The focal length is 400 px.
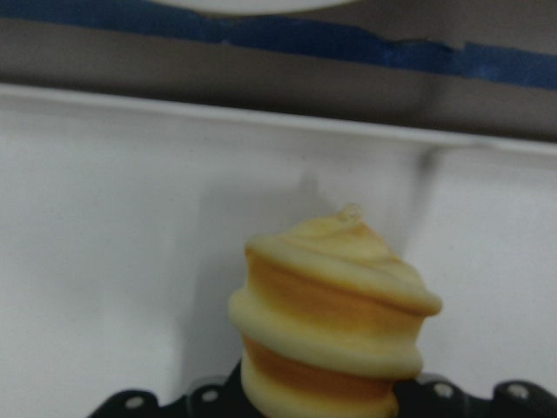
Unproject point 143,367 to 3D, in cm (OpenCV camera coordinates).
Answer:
(-5.5, 6.4, 16.2)

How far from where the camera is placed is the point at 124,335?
0.516ft

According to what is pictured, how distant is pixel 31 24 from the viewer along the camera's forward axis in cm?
12.4

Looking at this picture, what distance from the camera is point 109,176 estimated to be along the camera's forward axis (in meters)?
0.137

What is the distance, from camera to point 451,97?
0.129 metres

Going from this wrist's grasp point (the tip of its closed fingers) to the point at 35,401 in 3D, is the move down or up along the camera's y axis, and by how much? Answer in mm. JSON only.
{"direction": "down", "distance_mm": 24}

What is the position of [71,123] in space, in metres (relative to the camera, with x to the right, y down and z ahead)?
(-0.068, -0.028, 0.131)

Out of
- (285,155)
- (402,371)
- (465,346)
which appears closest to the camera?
(402,371)

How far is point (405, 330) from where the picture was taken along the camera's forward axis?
113 mm

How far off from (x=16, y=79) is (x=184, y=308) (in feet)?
0.314

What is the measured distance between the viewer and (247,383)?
0.360 ft

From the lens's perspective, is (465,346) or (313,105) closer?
(313,105)

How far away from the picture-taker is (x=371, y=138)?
131mm

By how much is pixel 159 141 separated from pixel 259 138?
0.033m

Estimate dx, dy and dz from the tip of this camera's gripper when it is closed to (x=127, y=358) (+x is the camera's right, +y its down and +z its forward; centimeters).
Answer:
(-7.2, 0.2, 0.1)

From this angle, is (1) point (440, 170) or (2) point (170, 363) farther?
(2) point (170, 363)

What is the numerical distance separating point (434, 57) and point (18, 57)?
13.0cm

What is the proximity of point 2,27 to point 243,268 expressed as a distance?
10.9 centimetres

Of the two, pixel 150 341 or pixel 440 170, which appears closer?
pixel 440 170

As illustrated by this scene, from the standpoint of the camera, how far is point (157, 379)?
163mm

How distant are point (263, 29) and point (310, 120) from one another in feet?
0.101

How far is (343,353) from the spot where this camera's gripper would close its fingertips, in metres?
0.060

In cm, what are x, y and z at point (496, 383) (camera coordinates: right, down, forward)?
(8.6, 6.9, 16.0)

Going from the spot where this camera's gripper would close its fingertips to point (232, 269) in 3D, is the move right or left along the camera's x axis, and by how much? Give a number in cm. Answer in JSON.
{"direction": "left", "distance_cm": 2.9}

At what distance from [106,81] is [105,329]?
0.304 feet

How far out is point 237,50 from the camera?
0.411ft

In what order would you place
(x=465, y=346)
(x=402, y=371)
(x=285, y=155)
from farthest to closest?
(x=465, y=346) → (x=285, y=155) → (x=402, y=371)
